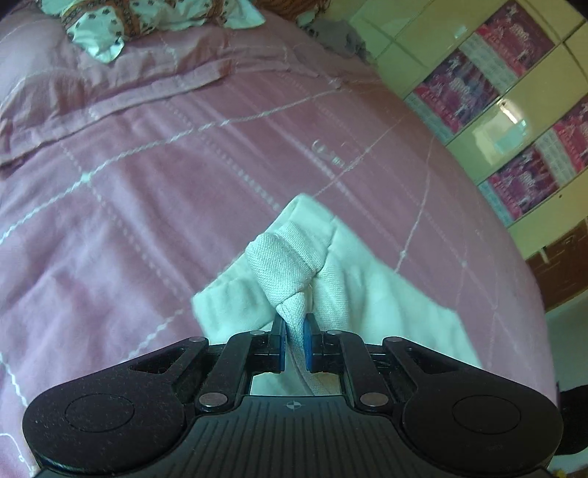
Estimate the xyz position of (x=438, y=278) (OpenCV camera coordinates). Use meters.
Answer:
(0.246, 0.042, 0.415)

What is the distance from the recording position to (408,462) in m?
0.043

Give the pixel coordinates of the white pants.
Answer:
(352, 294)

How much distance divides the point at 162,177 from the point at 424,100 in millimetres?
1745

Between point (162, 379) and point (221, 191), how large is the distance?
9.04 inches

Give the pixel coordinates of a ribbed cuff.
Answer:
(283, 263)

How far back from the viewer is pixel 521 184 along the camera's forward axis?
1.325m

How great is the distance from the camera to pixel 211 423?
5.5 centimetres

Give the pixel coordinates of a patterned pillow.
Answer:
(110,22)

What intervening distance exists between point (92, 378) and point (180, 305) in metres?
0.140

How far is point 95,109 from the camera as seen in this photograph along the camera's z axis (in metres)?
0.216

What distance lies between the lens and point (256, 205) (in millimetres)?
287

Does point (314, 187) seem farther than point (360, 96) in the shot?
No

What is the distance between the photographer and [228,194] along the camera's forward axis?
274mm

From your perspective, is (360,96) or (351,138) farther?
(360,96)

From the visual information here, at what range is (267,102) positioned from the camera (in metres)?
0.401

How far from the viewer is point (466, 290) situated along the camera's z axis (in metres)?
0.456

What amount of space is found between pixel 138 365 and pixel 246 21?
0.618 meters

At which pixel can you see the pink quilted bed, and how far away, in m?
(146,183), 0.227 m

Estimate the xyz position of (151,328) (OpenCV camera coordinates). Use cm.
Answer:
(-10.1, 5.4, 17.4)
